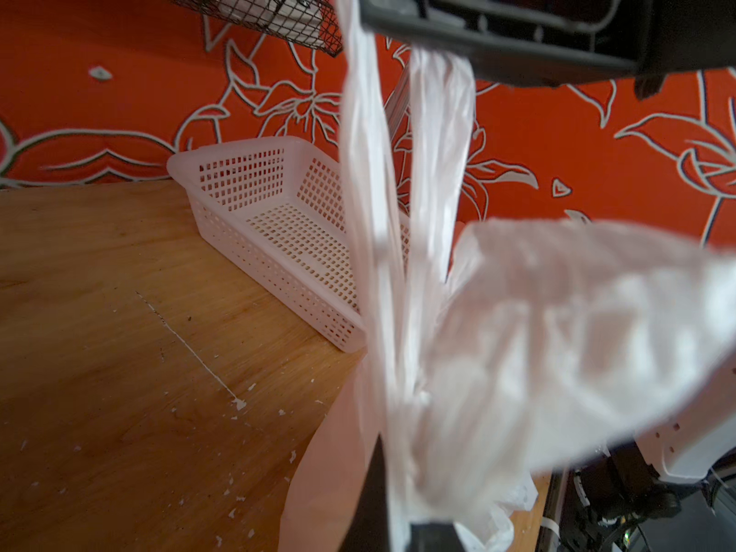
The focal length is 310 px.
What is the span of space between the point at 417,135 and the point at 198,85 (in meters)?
0.537

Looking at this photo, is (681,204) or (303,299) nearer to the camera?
(303,299)

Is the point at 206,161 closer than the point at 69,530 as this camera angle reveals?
No

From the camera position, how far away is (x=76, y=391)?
0.307 meters

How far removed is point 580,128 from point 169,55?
69.1 cm

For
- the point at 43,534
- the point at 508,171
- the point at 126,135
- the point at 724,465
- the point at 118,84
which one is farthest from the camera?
the point at 508,171

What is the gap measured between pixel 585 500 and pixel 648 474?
0.102 metres

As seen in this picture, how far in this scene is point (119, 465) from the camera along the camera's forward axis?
285 millimetres

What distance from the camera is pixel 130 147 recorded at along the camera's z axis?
1.590 feet

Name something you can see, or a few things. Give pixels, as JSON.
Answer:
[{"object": "handle", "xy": [366, 166]}]

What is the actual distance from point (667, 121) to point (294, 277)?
658mm

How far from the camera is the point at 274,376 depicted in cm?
38.2

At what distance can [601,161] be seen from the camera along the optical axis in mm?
549

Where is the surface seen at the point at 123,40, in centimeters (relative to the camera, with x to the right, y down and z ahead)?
(-29.1, -26.6, 40.2)

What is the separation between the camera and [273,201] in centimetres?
58.3

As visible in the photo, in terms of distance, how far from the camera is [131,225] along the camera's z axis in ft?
1.453

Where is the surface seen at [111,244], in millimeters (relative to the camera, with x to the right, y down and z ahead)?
(-310, -37, 415)

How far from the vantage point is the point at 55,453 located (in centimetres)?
27.7
